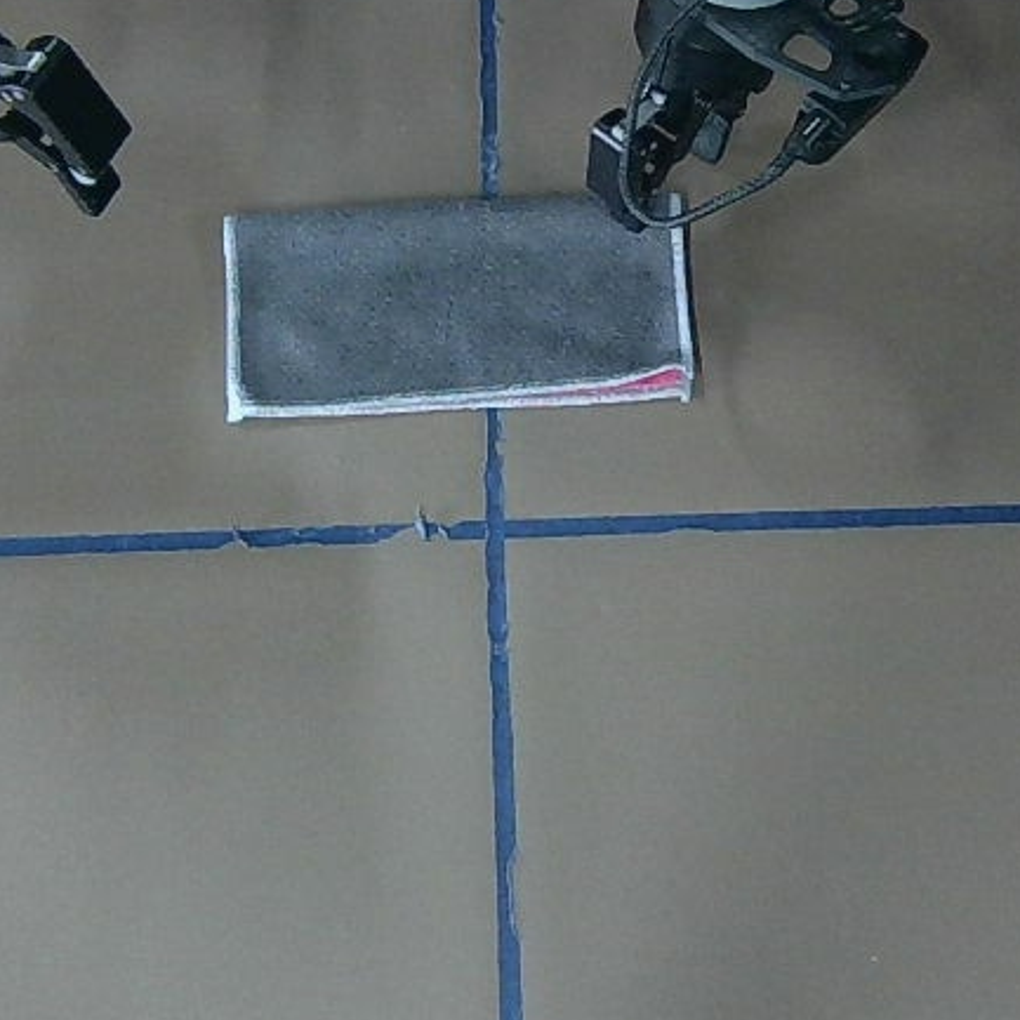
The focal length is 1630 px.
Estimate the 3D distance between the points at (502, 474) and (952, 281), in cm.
27.4
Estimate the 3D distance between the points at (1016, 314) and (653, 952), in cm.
38.7
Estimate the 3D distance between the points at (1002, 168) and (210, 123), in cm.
45.4
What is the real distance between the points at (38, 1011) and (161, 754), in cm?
12.2
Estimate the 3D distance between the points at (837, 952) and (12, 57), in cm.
53.5
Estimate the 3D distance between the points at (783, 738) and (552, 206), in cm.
30.7
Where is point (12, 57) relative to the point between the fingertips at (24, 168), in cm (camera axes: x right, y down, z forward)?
3.2, -3.3, -10.2
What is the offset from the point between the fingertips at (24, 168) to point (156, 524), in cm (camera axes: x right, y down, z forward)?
3.5, 17.2, 9.1
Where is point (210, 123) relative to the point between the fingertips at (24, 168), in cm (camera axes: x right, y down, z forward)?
3.8, -4.5, 19.1
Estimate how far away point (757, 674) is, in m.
0.81
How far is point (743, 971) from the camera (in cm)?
75.4
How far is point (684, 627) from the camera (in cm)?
81.6
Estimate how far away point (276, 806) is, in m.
0.78
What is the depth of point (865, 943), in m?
0.76
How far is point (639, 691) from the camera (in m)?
0.81
